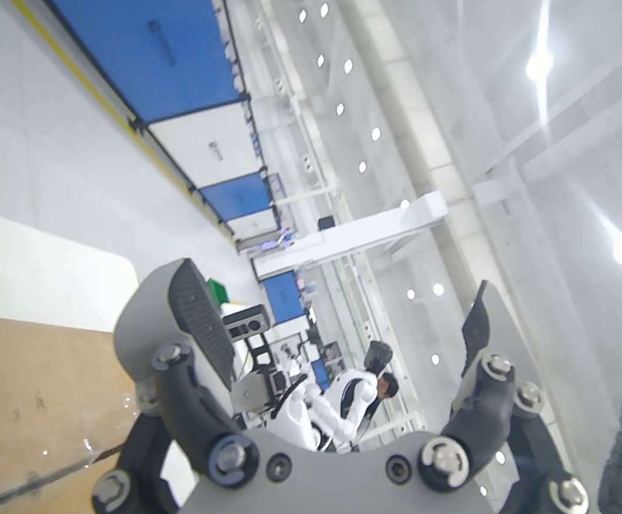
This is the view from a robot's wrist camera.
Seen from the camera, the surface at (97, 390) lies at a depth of 273 millimetres.
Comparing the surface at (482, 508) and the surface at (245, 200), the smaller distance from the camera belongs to the surface at (482, 508).
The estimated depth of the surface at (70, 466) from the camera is 210 millimetres.
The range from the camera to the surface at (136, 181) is 2536 millimetres.
